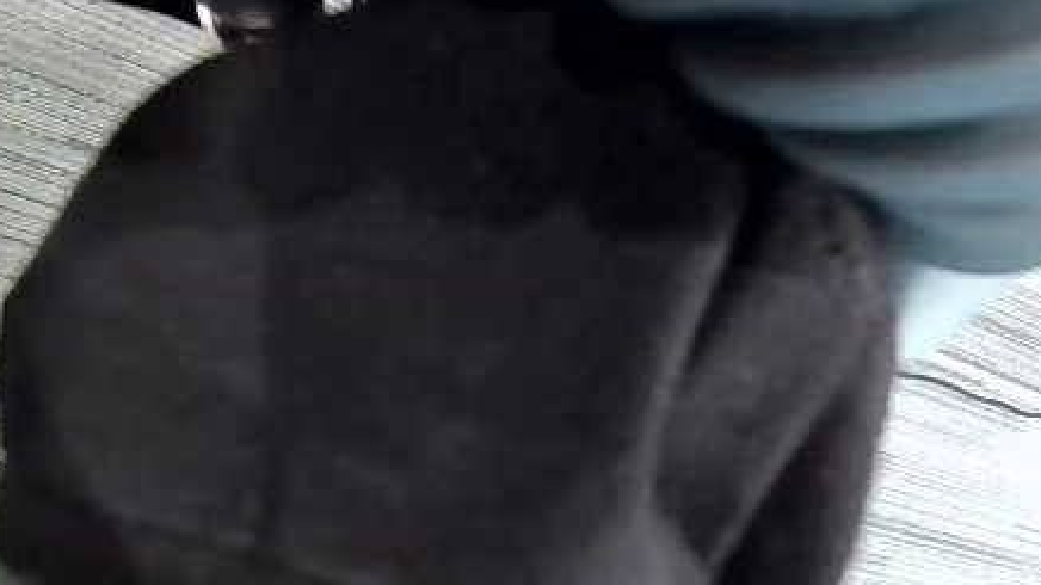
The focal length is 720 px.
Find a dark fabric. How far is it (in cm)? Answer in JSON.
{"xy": [442, 361], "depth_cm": 8.1}
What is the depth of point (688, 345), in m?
0.077
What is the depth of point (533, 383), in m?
0.079
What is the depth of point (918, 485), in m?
0.816
